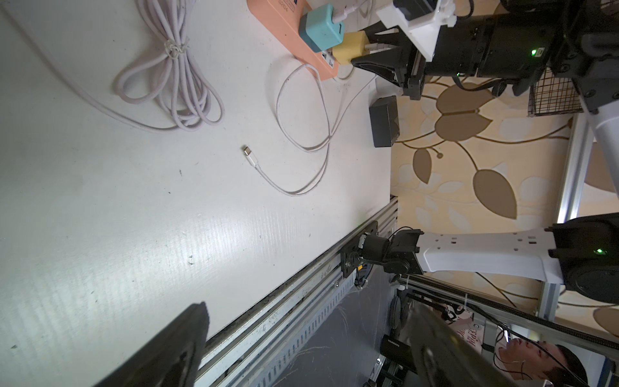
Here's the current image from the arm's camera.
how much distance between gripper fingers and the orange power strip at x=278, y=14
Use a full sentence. The distance separating the orange power strip at x=278, y=14 from the fingertips is 29.5 cm.
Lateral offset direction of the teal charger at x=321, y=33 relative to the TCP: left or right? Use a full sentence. The teal charger at x=321, y=33 is positioned to the gripper's right.
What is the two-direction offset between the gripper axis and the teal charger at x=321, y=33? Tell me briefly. Go 1.6 cm to the right and 13.3 cm up.
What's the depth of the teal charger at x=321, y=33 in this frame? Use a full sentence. The teal charger at x=321, y=33 appears at a camera distance of 27.2 cm.
